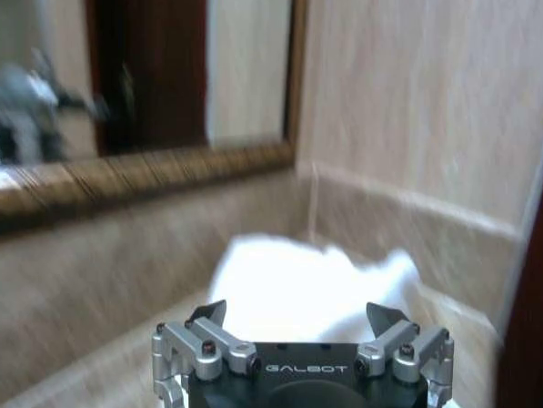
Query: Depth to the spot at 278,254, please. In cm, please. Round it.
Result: 41
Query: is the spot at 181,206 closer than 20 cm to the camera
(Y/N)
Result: N
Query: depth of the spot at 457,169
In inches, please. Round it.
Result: 19
